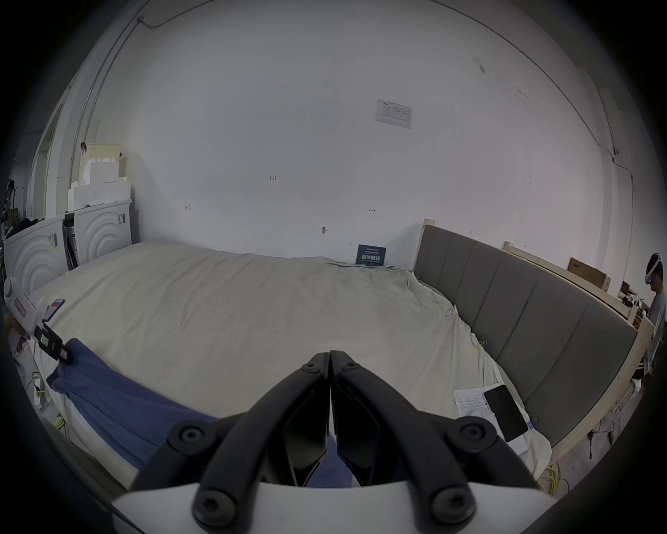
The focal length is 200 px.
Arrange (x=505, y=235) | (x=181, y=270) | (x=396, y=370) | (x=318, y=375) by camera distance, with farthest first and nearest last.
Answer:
(x=505, y=235) > (x=181, y=270) > (x=396, y=370) > (x=318, y=375)

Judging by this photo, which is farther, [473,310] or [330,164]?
[330,164]

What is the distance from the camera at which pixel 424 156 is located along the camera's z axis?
101.9 cm

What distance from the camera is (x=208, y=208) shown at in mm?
1110

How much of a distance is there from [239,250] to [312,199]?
0.583 meters

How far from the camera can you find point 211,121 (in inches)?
35.79

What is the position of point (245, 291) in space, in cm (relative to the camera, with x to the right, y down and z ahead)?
(-33.0, 8.9, 68.5)

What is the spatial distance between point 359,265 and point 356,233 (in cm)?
19.7

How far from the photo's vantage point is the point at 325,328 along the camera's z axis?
1.805 ft

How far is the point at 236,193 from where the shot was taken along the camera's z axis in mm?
1087

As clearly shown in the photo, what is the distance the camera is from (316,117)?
94.5 cm

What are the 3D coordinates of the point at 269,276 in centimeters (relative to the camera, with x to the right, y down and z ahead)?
(-28.5, 3.8, 84.9)

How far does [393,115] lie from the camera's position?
935 mm

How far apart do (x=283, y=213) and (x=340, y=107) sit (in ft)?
2.429

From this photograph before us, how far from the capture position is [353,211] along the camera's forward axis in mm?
1140

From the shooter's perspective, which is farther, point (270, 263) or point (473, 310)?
point (270, 263)

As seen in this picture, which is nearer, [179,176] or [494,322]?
[494,322]

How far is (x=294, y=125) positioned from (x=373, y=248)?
35.41 inches

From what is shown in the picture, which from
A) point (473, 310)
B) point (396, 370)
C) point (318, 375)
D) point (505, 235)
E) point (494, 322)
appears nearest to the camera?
point (318, 375)

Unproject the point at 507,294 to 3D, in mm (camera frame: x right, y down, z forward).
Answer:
(491, 76, 415)

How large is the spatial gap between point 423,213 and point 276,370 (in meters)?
1.172

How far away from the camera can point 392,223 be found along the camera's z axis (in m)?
1.164

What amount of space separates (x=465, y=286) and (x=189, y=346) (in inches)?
35.07
